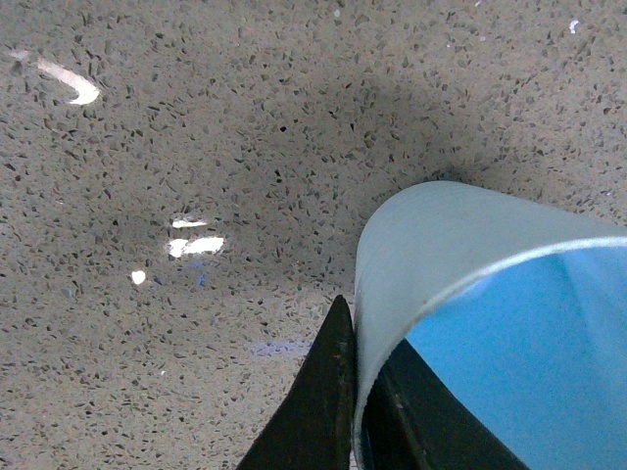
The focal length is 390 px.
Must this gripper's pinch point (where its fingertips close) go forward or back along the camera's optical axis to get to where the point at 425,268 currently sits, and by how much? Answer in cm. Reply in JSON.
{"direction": "back", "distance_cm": 2.6}

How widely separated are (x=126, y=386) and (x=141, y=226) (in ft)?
0.214

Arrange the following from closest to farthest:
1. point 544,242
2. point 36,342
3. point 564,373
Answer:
point 544,242
point 564,373
point 36,342

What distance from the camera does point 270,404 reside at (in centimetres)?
16.3

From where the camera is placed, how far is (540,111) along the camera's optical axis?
0.473 ft

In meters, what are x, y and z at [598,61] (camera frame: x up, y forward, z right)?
(0.066, 0.142, 0.105)

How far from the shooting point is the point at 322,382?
0.226 ft

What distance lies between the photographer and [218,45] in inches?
4.97

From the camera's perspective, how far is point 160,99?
0.420 ft

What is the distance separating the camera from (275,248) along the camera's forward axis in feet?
0.479

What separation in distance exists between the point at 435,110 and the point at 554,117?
4.7 cm

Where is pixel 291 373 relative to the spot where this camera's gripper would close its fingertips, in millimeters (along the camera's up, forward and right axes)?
(-36, 58, -19)

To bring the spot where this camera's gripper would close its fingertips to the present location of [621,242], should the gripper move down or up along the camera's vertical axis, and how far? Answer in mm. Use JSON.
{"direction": "up", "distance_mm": 18}

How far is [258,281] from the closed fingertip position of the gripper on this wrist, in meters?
0.056

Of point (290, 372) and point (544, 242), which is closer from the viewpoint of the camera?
point (544, 242)

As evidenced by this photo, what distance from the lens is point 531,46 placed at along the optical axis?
13.8cm

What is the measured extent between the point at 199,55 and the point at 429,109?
0.265ft

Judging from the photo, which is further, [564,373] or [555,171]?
[555,171]

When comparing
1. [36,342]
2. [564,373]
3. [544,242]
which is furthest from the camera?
[36,342]

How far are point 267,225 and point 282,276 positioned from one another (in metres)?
0.021

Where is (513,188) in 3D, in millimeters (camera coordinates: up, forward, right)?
(20, 151, 78)

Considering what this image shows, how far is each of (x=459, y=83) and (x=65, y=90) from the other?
13.3 cm

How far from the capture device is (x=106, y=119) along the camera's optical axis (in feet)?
0.419

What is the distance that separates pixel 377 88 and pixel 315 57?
24mm

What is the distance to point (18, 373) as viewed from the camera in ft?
0.478

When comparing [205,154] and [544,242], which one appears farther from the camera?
[205,154]

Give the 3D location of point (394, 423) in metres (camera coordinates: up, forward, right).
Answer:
(-0.030, 0.064, 0.013)
